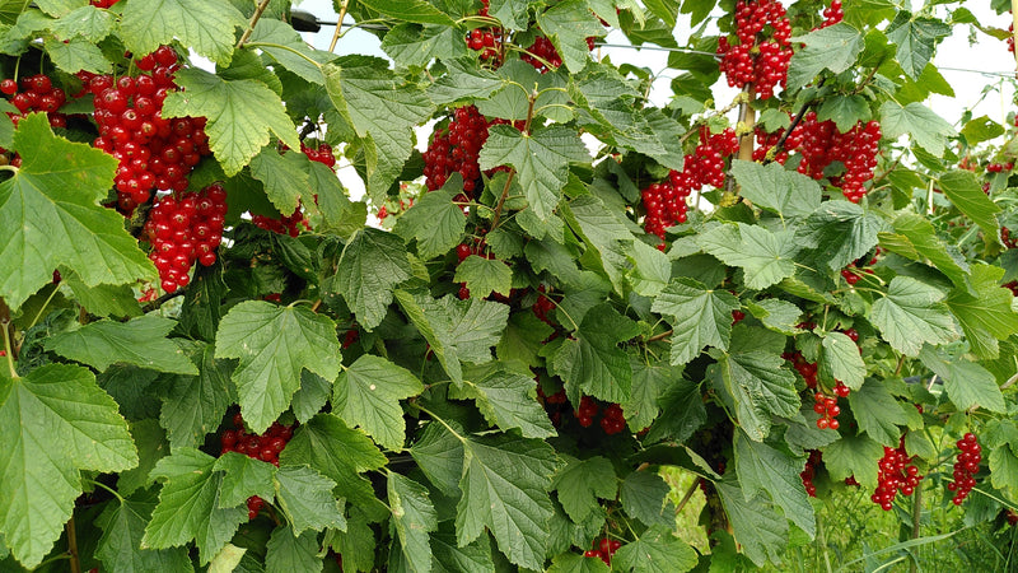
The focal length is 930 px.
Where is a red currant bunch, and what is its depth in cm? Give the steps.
Position in the image: (146, 130)
Opposite edges: (135, 61), (155, 189)
Apparent size = sqrt((155 - 135)^2 + (189 - 61)^2) = 130 px
Real size: about 7.2 cm
Depth = focal length * real size / apparent size = 930 * 7.2 / 130 = 51.5 cm
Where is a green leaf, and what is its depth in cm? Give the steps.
Position in the image: (125, 345)
Opposite edges: (47, 340), (182, 350)
Apparent size = sqrt((182 - 47)^2 + (350 - 340)^2) = 135 px
Real size: about 7.8 cm
Depth = focal length * real size / apparent size = 930 * 7.8 / 135 = 53.7 cm
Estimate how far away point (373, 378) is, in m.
0.609
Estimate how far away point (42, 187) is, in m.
0.469
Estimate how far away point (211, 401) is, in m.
0.579
